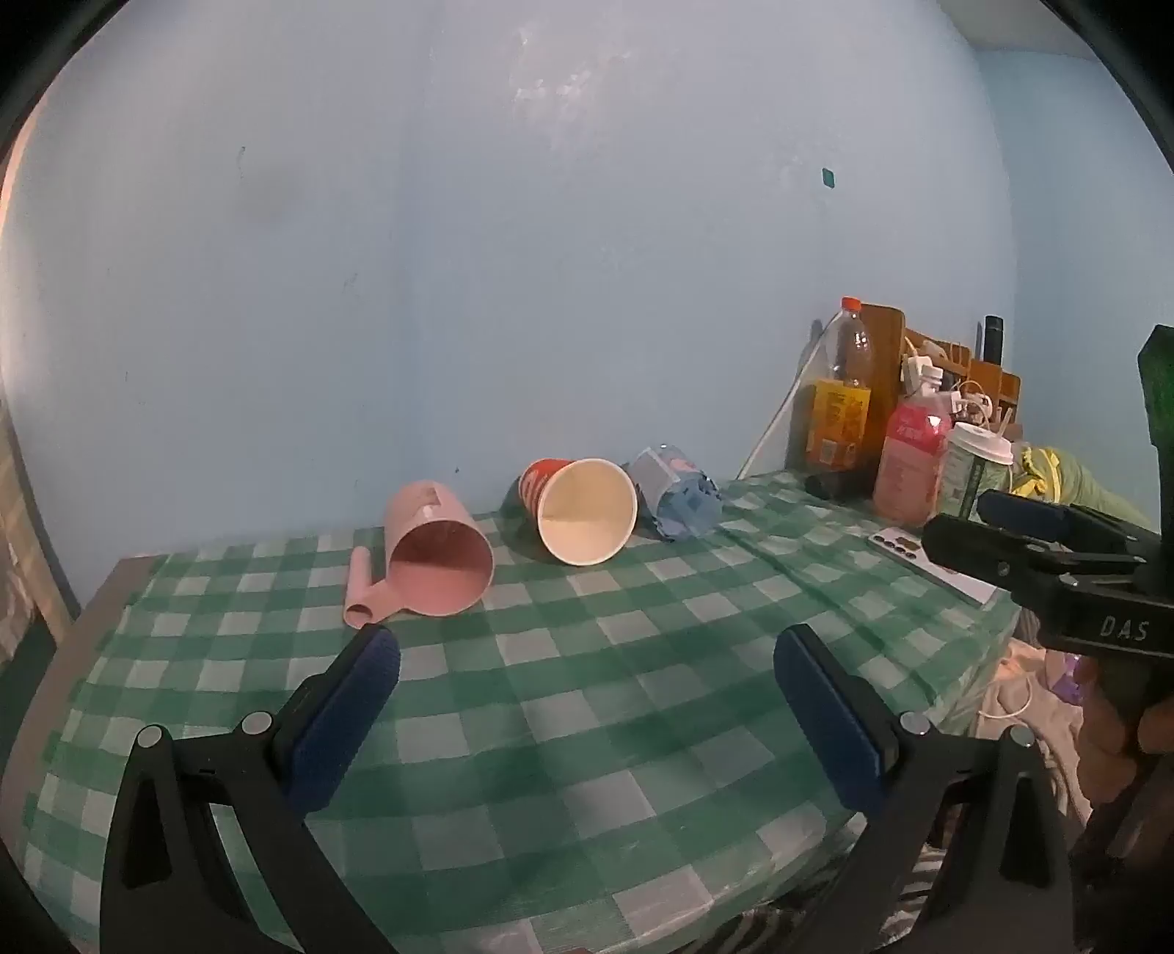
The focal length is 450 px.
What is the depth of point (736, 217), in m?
0.462
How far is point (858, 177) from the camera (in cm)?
51.9
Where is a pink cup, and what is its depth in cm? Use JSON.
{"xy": [438, 555], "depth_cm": 34.7}
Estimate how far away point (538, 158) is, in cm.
35.4
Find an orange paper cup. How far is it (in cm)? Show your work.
Pixel: (580, 505)
Endpoints: (529, 512), (636, 512)
Size in pixels = 636 - 529 = 107 px
True size ~ 9.2 cm
Distance = focal length * true size / size in pixels = 450 * 9.2 / 107 = 38.7 cm
